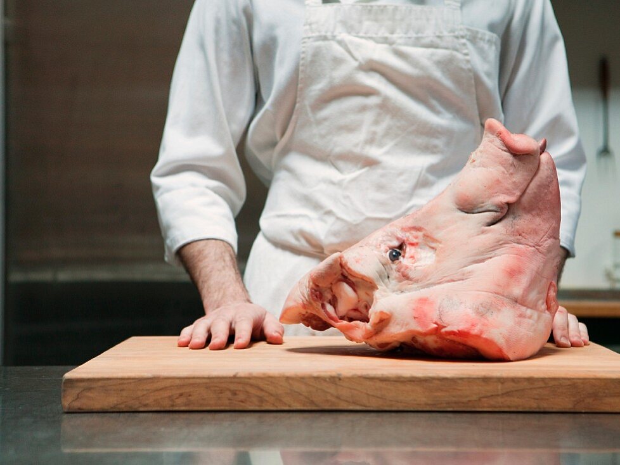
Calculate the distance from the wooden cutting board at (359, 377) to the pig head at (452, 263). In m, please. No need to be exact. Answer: about 0.20 m
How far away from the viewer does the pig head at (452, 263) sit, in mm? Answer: about 1301 mm
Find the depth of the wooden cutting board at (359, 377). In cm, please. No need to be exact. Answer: about 117 cm
